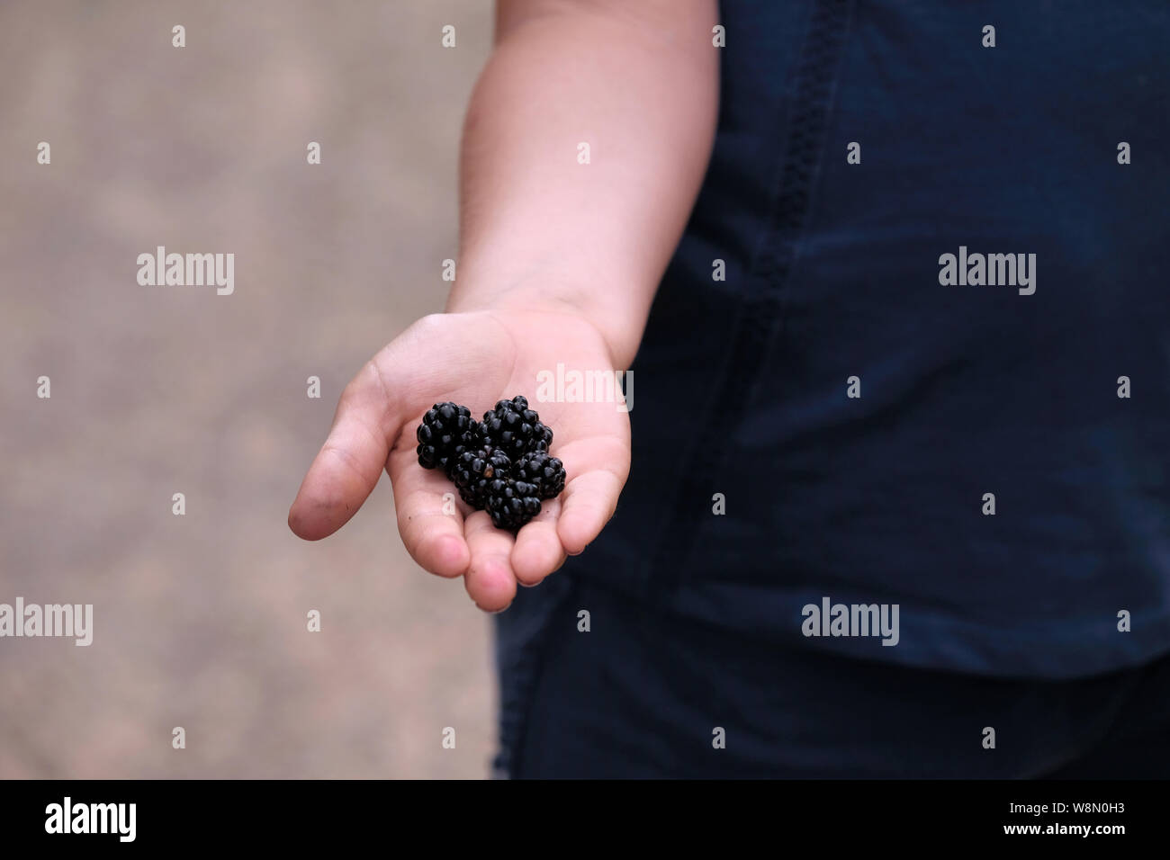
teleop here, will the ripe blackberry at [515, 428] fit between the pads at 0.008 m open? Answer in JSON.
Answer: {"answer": false}
